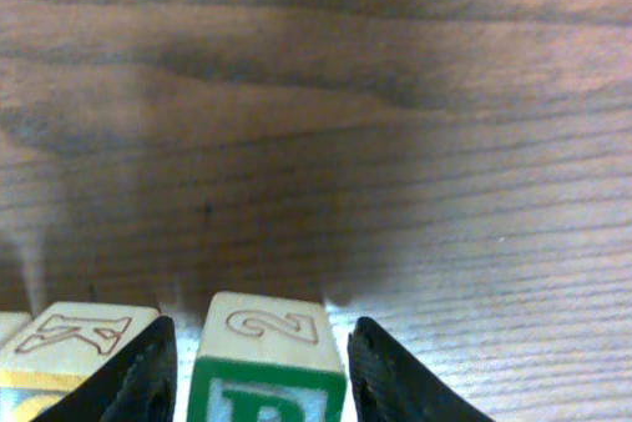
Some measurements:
(1) For alignment with the block at (269, 371), what lateral step should the arm take, in centimetres? Just the number. Use signs: + is right.
Solution: +0.3
(2) How far does the white picture cube at (59, 351) sit from the gripper fingertips, in centimetres? Just the number.
Solution: 4.4
